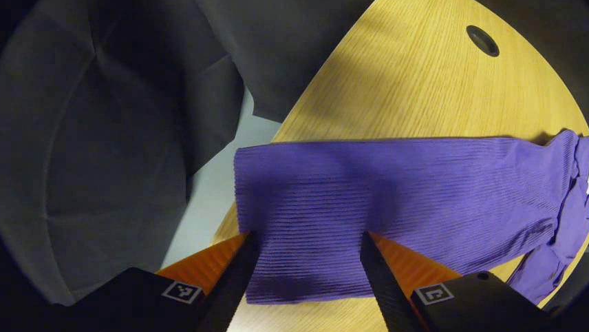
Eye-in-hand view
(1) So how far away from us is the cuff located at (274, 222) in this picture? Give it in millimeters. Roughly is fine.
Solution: 143 millimetres
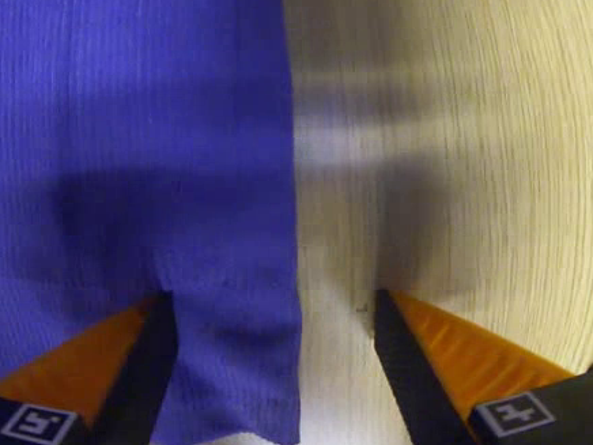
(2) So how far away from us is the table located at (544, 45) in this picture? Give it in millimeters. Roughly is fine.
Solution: 129 millimetres
